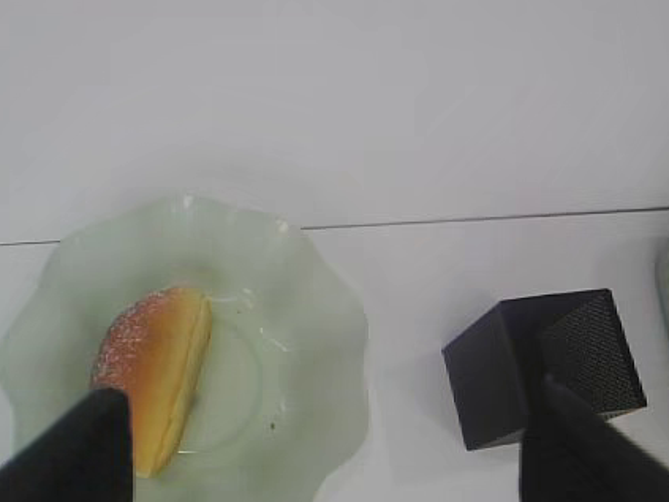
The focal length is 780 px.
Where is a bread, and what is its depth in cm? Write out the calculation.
Location: (152, 349)
Edges: (97, 362), (194, 389)
Span in the image = sqrt((194 - 97)**2 + (389 - 362)**2) = 101 px
True span ~ 6.1 cm
Depth = focal length * true span / span in the image = 780 * 6.1 / 101 = 47.1 cm
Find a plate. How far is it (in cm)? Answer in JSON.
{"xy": [279, 414], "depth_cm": 51.3}
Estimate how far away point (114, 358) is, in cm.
45.0
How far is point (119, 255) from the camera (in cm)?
49.9
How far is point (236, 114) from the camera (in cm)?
60.3
